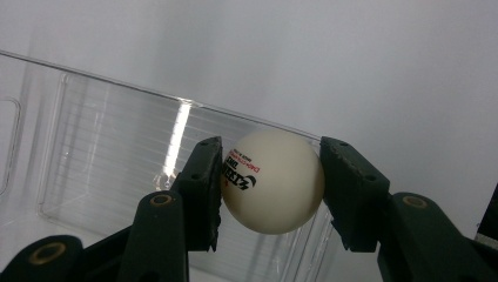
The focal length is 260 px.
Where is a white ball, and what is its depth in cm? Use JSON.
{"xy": [271, 172], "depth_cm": 7.7}
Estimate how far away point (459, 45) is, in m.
0.199
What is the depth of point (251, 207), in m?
0.076
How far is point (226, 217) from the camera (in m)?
0.236
